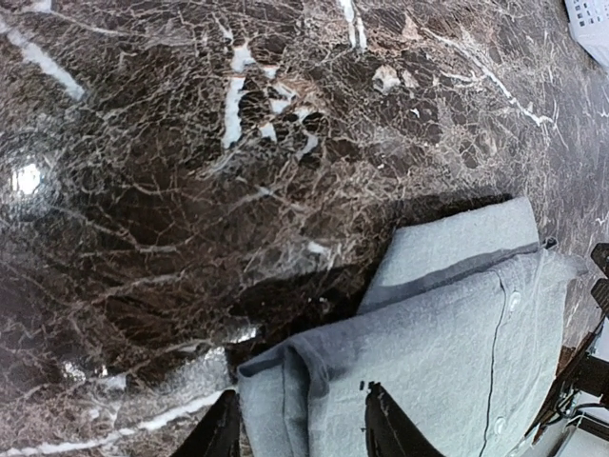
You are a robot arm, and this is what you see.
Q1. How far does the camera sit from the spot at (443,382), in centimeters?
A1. 13.2 cm

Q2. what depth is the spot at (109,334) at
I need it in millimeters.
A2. 98 mm

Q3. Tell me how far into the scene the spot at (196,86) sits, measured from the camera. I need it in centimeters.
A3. 10.0 cm

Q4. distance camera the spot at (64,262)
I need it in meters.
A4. 0.089 m

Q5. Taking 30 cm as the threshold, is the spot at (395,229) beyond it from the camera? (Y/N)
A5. N

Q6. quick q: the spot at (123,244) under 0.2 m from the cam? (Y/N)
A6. Y

